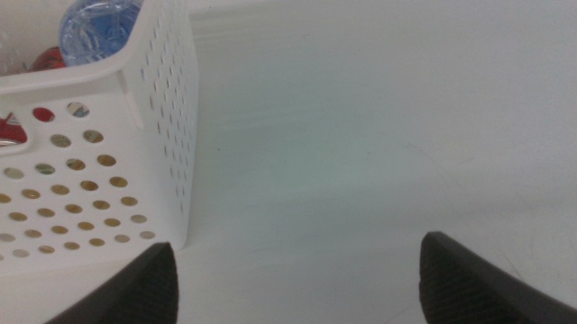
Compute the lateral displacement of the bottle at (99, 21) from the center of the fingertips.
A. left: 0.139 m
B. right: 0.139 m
A
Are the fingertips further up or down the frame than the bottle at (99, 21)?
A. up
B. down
B
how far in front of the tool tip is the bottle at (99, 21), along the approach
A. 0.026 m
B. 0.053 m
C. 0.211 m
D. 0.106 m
C
